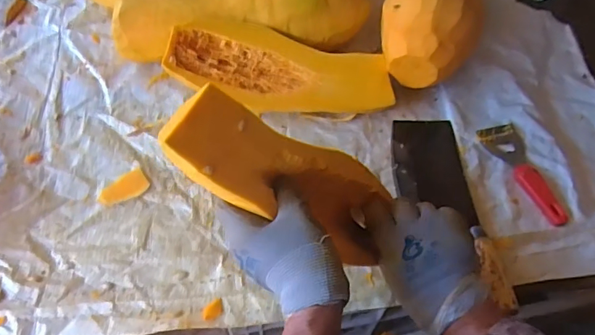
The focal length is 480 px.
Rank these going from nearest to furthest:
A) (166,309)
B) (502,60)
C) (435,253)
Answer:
(435,253)
(166,309)
(502,60)

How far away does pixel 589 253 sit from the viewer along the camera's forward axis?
1.873 feet

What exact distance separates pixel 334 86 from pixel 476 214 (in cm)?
24.4

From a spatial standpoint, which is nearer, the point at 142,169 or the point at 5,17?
the point at 142,169

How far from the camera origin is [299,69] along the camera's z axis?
2.092ft

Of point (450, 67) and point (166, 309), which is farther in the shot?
point (450, 67)

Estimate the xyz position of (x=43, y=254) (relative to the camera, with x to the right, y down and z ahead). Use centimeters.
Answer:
(-29.1, 9.9, 53.6)

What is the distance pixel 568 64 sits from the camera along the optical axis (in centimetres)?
79.8

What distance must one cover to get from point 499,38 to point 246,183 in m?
0.601

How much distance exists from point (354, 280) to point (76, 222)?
33.6 centimetres

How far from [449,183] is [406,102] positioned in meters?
0.144

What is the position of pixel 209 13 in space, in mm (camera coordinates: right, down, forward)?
(-120, -209, 651)

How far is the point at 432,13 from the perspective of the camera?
0.600 metres

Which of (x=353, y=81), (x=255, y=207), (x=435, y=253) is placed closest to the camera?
(x=255, y=207)

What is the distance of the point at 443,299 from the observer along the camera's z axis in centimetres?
43.3

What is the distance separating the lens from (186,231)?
1.825 feet

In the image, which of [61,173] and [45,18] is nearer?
[61,173]

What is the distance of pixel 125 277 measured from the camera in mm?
524

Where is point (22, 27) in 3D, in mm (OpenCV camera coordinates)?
(-431, -219, 742)

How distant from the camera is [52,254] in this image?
0.537 m

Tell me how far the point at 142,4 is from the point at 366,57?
0.312 m

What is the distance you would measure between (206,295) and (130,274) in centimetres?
9.1

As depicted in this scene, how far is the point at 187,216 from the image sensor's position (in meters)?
0.566
